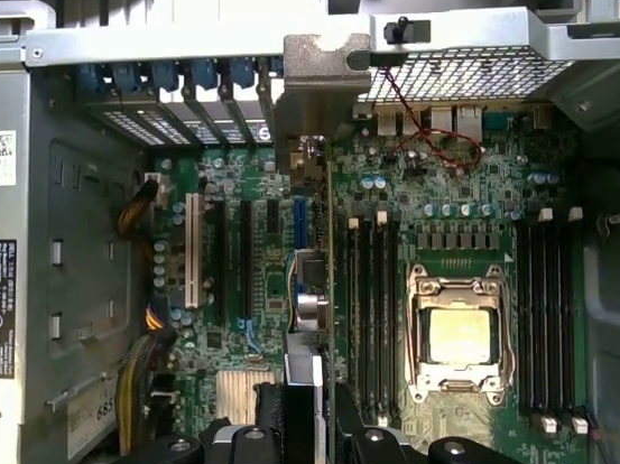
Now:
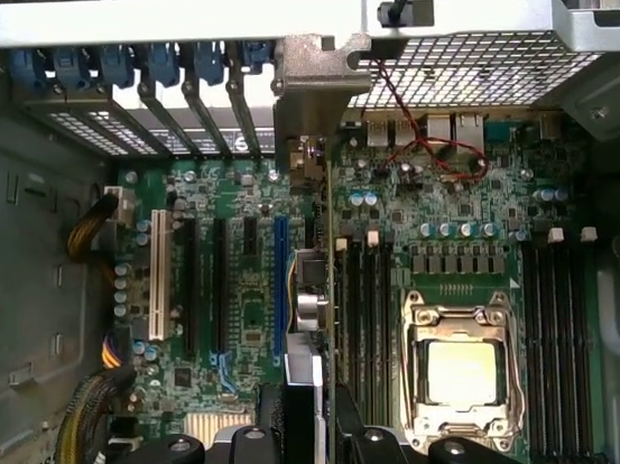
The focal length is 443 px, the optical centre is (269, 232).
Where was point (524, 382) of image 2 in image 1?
[515, 345]
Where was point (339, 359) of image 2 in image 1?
[351, 323]
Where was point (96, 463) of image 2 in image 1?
[142, 411]
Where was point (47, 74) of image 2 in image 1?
[105, 80]
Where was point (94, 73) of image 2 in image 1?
[144, 78]
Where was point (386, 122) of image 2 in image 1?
[394, 114]
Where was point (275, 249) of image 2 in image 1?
[294, 227]
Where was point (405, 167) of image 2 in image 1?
[411, 154]
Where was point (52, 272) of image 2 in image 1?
[105, 248]
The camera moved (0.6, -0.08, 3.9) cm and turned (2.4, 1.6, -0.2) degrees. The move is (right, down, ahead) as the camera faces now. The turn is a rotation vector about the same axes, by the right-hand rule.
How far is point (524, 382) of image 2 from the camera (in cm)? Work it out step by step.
In image 1: (515, 345)
Lens distortion: small
Corrected for the turn = (515, 345) rotated by (-2.4, -1.6, 0.2) degrees = (501, 364)
Disparity in x = 501 − 524 = -23 px
Pixels from centre = 501 − 269 = 232 px
Depth = (focal length × move right − pixels from centre × move ahead) ÷ disparity = (443 × 0.6 − 232 × 3.9) ÷ (-23) = (265.8 − 904.8) ÷ (-23) = -639 ÷ (-23) = 27.8 cm
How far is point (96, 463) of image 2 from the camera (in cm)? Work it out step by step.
In image 1: (142, 411)
Lens distortion: small
Corrected for the turn = (142, 411) rotated by (-2.4, -1.6, 0.2) degrees = (125, 434)
Disparity in x = 125 − 96 = 29 px
Pixels from centre = 125 − 269 = -144 px
Depth = (focal length × move right − pixels from centre × move ahead) ÷ disparity = (443 × 0.6 − (-144) × 3.9) ÷ 29 = (265.8 − (-561.6)) ÷ 29 = 827.4 ÷ 29 = 28.5 cm
